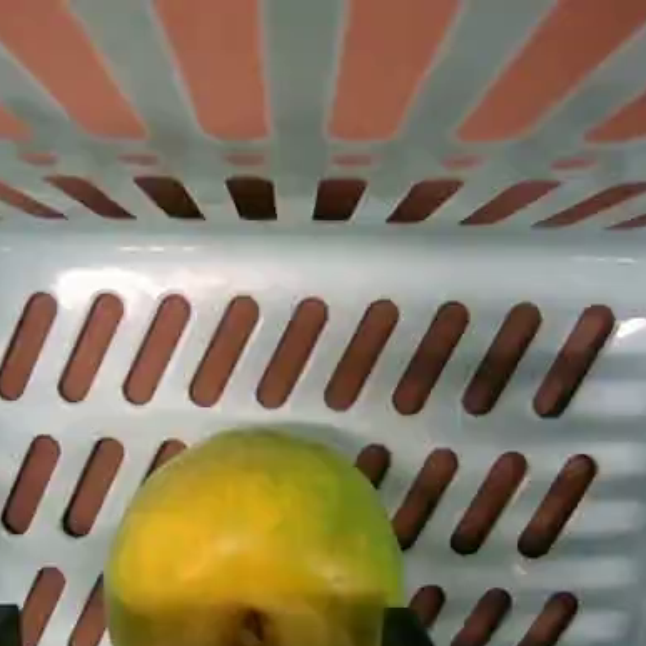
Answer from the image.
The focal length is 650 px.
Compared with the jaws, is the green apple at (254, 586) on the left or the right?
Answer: right
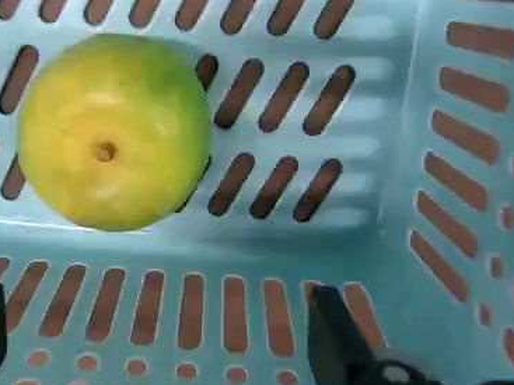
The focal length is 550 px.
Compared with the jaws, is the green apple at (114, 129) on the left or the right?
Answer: left
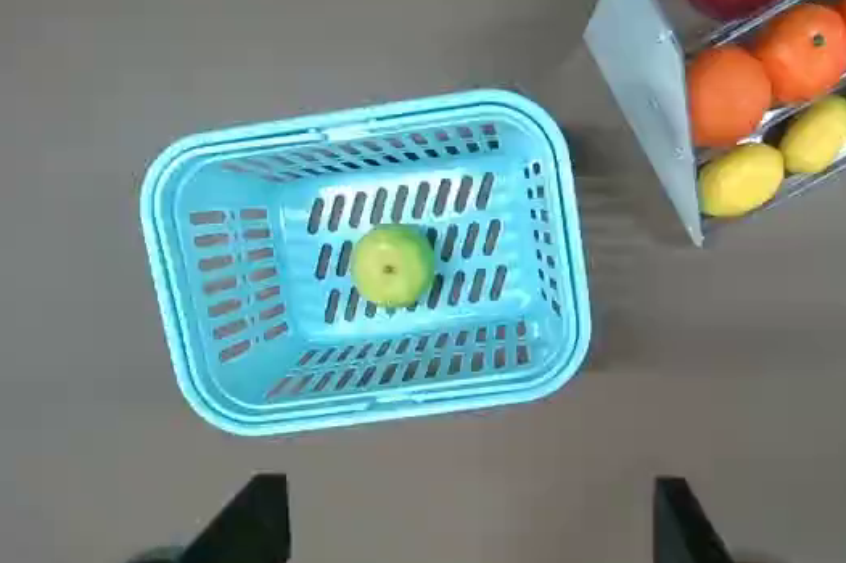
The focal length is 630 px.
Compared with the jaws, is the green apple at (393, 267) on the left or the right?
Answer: left
